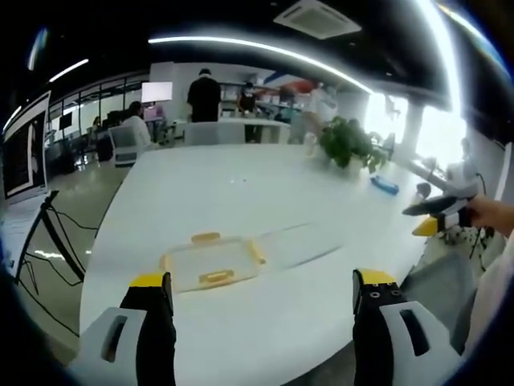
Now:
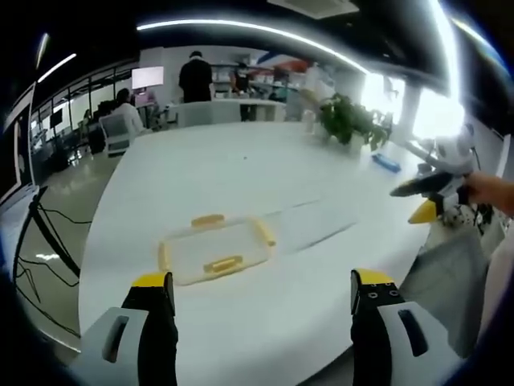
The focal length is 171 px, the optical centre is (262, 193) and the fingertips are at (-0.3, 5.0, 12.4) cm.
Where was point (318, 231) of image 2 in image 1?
[308, 251]
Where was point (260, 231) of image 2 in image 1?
[252, 250]
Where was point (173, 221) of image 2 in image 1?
[173, 236]
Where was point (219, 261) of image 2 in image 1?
[213, 273]
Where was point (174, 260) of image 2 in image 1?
[174, 270]
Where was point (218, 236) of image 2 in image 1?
[214, 252]
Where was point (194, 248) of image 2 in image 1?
[192, 261]
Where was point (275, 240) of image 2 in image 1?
[266, 259]
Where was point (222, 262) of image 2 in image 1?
[216, 274]
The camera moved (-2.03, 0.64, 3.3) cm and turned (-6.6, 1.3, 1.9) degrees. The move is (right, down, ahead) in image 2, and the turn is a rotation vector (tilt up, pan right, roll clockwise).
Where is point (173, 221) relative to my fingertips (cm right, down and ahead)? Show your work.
Match in image 1: (173, 236)
Lens distortion: too large to triangulate
Depth: about 31.4 cm
Right of the camera: about -18.4 cm
Down from the camera: about 5.8 cm
Offset = (right, down, depth) - fingertips = (-18.4, 5.8, 31.4) - (-0.3, 5.0, 12.4) = (-18.1, 0.8, 19.0) cm
Between the fingers? no
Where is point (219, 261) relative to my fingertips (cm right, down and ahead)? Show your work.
Match in image 1: (213, 273)
Lens distortion: too large to triangulate
Depth: about 22.4 cm
Right of the camera: about -6.1 cm
Down from the camera: about 9.7 cm
Offset = (right, down, depth) - fingertips = (-6.1, 9.7, 22.4) - (-0.3, 5.0, 12.4) = (-5.8, 4.7, 10.0) cm
Between the fingers? no
